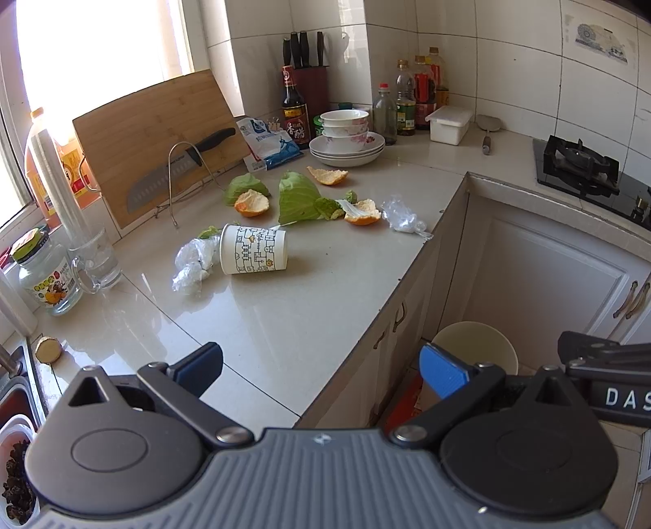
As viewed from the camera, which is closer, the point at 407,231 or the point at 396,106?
the point at 407,231

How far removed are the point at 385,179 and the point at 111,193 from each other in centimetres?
55.2

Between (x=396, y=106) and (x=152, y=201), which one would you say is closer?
(x=152, y=201)

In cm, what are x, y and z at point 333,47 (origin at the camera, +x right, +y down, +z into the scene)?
(3.2, -65.7, 70.1)

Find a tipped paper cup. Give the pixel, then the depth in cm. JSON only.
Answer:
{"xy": [253, 249], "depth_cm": 38.7}

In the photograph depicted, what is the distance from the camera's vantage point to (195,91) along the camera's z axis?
0.56 meters

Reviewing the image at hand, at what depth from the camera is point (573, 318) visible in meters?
0.67

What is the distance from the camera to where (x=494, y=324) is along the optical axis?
89.8 centimetres

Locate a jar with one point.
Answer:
(45, 277)

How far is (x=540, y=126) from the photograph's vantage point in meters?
0.81

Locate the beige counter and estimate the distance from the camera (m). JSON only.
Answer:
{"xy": [285, 326], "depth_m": 0.348}

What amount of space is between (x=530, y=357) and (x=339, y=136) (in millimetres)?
951

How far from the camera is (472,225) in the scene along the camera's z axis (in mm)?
755

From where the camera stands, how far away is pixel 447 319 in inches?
40.38

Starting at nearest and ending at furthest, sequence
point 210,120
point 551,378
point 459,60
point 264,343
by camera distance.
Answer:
point 551,378
point 264,343
point 210,120
point 459,60

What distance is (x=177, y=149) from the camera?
0.54m

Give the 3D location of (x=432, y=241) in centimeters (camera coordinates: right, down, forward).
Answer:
(18.1, -5.4, 47.3)

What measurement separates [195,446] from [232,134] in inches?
27.26

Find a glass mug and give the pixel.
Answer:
(96, 265)

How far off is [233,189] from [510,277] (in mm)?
772

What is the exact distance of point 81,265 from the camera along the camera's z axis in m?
0.39

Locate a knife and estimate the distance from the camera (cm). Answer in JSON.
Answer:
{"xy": [179, 171], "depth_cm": 54.9}

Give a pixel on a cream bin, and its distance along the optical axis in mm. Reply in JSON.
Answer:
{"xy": [476, 346], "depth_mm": 772}
